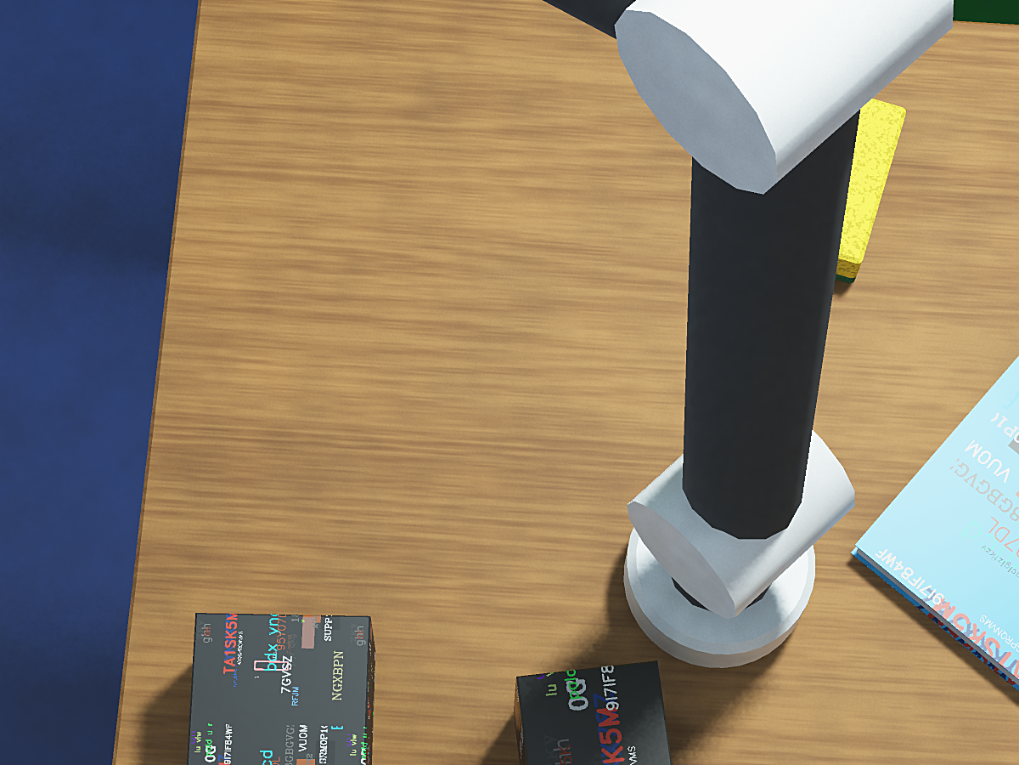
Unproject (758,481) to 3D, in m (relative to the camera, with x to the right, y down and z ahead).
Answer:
(0.098, 0.039, 1.008)

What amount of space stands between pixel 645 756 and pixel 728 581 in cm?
9.7

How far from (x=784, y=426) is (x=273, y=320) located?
1.218 feet

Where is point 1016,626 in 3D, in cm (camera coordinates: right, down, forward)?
(23.6, 11.4, 119.6)

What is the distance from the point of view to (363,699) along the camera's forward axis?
1.13 m

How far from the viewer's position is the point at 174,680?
1197 mm

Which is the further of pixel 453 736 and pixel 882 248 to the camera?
pixel 882 248

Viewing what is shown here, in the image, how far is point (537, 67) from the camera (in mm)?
1305

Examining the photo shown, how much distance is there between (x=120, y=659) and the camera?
215.6cm

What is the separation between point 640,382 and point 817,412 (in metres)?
0.09

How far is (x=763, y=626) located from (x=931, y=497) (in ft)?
0.36

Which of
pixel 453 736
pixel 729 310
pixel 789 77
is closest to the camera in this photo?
pixel 789 77

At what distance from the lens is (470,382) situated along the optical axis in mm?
1248

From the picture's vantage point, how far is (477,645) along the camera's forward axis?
3.951 ft

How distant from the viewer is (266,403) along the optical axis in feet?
4.08

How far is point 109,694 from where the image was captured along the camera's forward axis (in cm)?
214.6

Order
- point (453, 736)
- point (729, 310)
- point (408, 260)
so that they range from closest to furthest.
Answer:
1. point (729, 310)
2. point (453, 736)
3. point (408, 260)

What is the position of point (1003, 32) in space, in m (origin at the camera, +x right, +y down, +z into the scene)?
(0.254, -0.179, 1.316)

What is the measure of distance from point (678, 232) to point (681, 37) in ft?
1.86

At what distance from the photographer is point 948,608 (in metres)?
1.20

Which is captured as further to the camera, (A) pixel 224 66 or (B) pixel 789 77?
(A) pixel 224 66

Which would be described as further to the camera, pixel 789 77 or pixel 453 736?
pixel 453 736
